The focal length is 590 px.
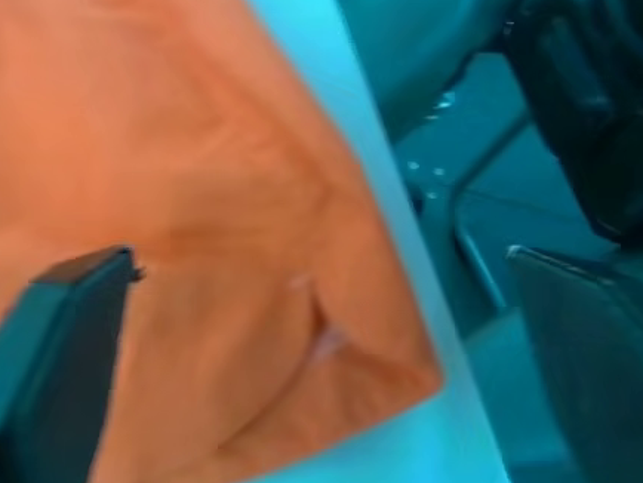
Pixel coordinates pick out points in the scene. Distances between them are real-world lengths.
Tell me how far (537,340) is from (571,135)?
20.9cm

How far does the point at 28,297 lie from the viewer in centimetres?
7.5

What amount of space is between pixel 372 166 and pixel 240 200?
0.044 metres

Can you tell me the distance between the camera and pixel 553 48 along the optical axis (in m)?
0.282

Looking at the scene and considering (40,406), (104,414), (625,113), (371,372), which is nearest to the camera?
(40,406)

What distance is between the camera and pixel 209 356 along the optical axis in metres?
0.160

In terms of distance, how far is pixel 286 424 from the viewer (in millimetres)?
159

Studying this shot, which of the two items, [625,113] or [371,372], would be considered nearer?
[371,372]

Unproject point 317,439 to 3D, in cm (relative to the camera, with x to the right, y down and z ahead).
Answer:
(-0.1, 5.4, 16.0)

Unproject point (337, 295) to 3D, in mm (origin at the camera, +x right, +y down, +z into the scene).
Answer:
(4, 15, 161)

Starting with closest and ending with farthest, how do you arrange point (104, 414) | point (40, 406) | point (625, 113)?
point (40, 406) → point (104, 414) → point (625, 113)

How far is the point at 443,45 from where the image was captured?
13.88 inches

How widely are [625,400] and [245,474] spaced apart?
10.9cm

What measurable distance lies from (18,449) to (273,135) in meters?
0.126

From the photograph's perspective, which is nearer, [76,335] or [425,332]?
[76,335]

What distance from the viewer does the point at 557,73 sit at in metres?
0.278

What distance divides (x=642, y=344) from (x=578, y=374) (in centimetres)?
1.5

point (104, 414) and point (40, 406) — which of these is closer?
point (40, 406)

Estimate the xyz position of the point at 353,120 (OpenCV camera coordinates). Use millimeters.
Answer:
(10, -39, 189)

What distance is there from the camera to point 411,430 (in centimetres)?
16.6

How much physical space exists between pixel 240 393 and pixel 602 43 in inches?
8.41

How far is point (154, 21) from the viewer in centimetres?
18.9

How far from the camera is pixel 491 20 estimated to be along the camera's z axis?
0.336 metres
